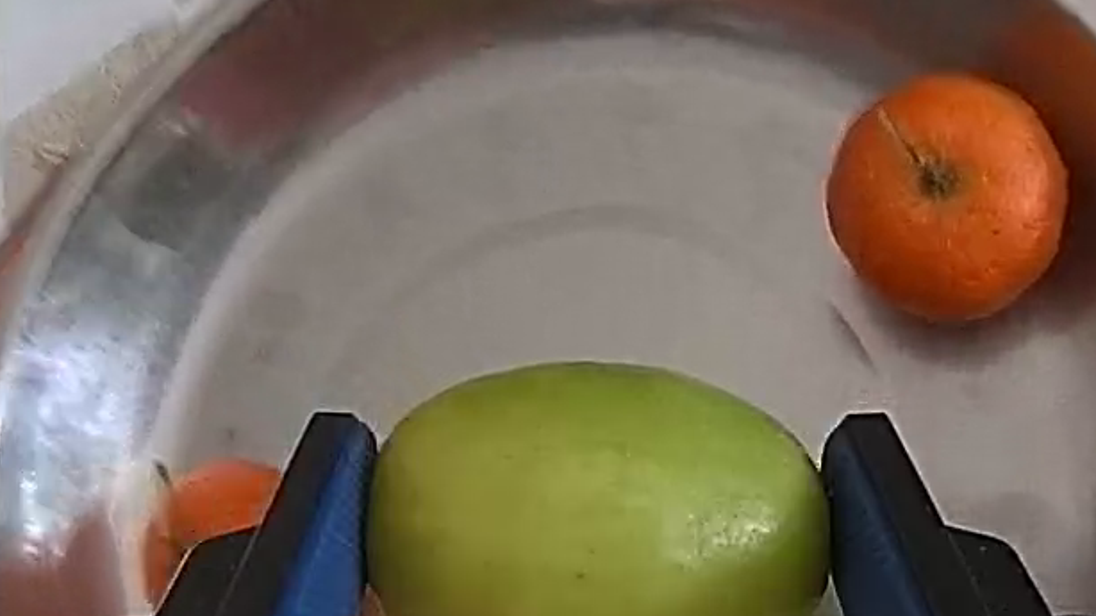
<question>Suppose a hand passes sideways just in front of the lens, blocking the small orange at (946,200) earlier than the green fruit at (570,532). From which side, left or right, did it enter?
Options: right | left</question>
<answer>right</answer>
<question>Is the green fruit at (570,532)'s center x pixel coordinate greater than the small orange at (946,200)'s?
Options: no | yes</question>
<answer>no</answer>
